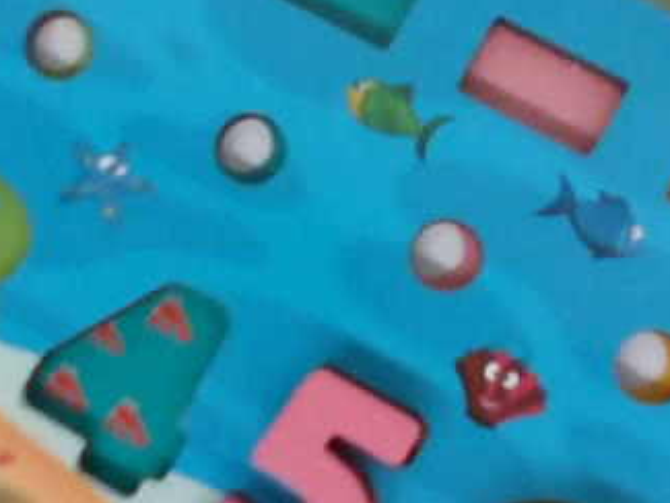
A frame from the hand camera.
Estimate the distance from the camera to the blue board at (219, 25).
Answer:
23.6 centimeters.
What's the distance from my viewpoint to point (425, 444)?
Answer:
22.9 centimeters.
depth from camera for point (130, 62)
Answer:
23.7 centimeters.
